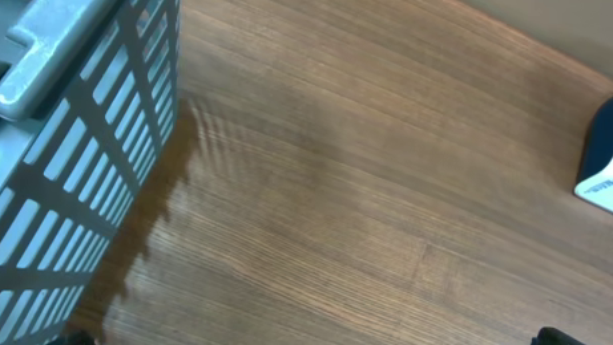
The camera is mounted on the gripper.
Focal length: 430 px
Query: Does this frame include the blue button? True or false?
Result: False
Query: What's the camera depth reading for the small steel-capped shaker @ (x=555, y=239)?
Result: Small steel-capped shaker not visible
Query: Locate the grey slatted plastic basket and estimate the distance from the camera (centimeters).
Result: (x=48, y=159), 16.0 centimetres
